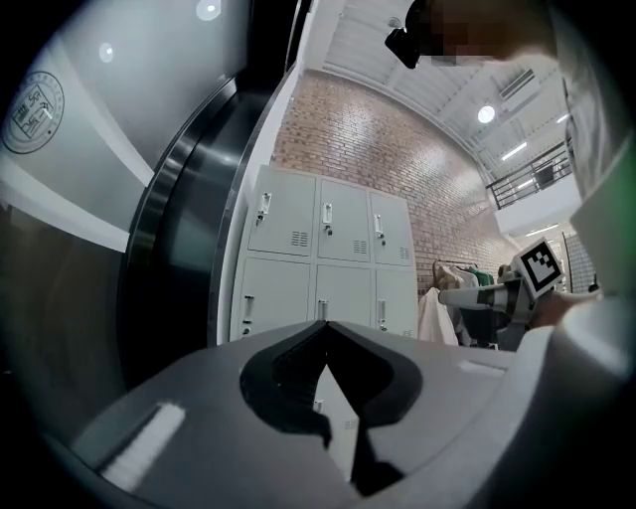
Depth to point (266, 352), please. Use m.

about 0.062 m

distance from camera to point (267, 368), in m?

about 0.052 m

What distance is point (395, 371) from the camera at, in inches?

about 1.9 in

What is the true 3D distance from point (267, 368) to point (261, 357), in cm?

about 0.7 cm

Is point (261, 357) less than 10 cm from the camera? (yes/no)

yes

